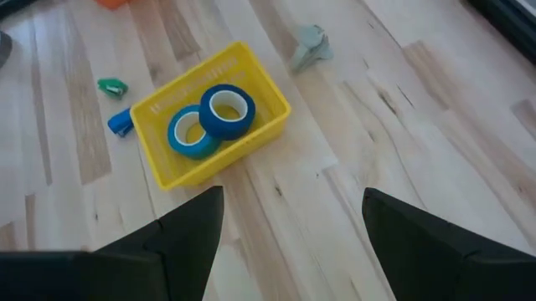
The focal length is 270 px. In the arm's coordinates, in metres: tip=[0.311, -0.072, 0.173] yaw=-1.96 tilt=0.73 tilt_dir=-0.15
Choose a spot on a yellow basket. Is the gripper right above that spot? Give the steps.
Yellow basket: at (233, 67)
Going straight down, the gripper lands at: (315, 230)
Offset right in the image: about -0.084 m
Offset up in the image: about 0.185 m
Image right, in the arm's axes = (cos(yaw), sin(yaw)) = (cos(-1.96), sin(-1.96)) = (-0.379, -0.925)
Image up, in the arm's axes = (-sin(yaw), cos(yaw)) = (0.925, -0.379)
Move = offset right * image right + offset up * image up = -0.084 * (-0.379, -0.925) + 0.185 * (0.925, -0.379) = (0.203, 0.008) m
Goal = tip + move = (0.311, -0.072) + (0.203, 0.008) = (0.514, -0.064) m
Distance to move = sqrt(0.203^2 + 0.008^2) = 0.203 m
Lined up (within 0.02 m)? 0.203 >= 0.02, so no
